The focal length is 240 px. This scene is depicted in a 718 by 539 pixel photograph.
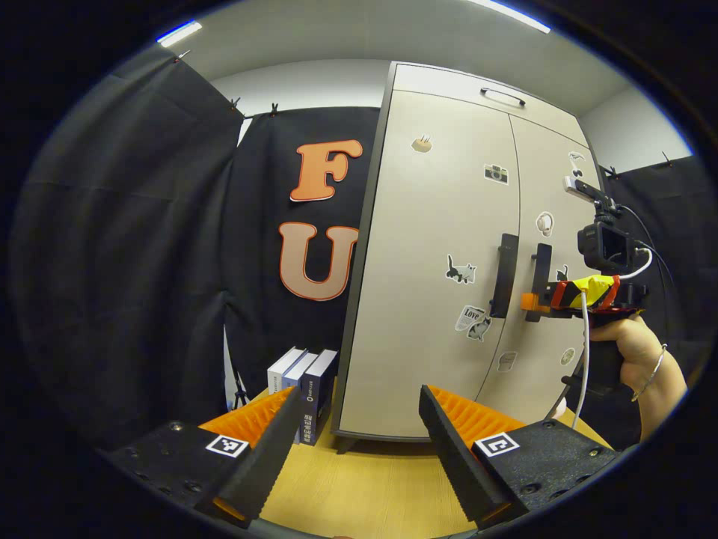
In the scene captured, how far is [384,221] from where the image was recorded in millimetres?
360

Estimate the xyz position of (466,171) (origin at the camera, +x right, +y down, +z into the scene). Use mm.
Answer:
(181, -189, 346)

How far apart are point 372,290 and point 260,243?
2.335ft

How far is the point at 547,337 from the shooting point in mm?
329

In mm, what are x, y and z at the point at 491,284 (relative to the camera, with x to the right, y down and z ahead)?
(213, 26, 345)

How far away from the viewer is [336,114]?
872 millimetres

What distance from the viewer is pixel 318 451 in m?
0.421

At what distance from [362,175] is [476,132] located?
559mm

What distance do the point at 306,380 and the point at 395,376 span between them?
0.195 m

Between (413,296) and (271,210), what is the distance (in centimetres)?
75.4

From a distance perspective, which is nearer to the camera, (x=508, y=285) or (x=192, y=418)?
(x=508, y=285)

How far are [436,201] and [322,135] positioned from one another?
792mm

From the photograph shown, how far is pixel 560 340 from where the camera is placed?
0.324m

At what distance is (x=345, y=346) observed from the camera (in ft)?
1.229

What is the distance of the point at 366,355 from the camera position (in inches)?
14.56

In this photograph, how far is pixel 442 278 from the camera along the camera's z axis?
13.92 inches

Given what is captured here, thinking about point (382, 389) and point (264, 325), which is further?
point (264, 325)

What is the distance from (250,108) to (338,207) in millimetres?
895

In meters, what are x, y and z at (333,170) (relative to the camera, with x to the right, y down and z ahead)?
(-0.102, -0.439, 0.857)

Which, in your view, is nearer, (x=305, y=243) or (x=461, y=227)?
(x=461, y=227)

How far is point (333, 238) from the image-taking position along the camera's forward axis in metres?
0.854
